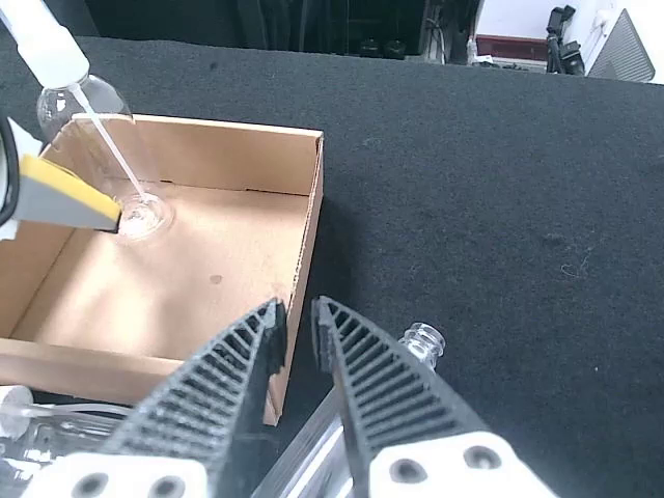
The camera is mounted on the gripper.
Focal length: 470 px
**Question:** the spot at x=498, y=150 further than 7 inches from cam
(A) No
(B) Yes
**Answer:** (B)

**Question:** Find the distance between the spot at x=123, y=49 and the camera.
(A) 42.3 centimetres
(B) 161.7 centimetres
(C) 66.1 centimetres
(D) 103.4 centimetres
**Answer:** (A)

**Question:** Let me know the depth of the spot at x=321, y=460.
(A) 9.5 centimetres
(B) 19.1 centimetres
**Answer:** (B)

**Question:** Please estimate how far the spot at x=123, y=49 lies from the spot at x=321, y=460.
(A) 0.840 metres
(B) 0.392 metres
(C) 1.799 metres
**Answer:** (B)

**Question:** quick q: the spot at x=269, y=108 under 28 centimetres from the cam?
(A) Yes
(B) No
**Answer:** (B)

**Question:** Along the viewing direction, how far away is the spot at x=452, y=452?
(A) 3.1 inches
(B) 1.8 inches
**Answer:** (A)

